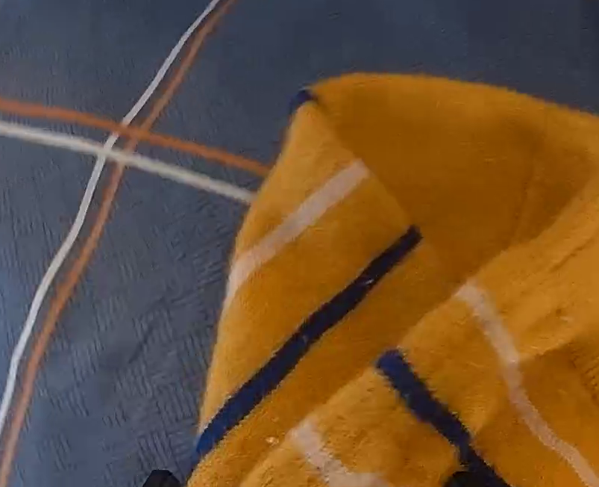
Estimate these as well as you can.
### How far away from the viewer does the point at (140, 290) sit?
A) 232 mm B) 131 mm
B

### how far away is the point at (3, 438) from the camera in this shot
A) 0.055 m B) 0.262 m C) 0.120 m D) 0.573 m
C

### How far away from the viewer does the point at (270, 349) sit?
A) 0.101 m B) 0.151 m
A

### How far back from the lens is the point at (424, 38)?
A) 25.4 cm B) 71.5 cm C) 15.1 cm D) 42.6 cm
C

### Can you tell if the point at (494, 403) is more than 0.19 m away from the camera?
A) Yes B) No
B

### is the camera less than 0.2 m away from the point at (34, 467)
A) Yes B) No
A

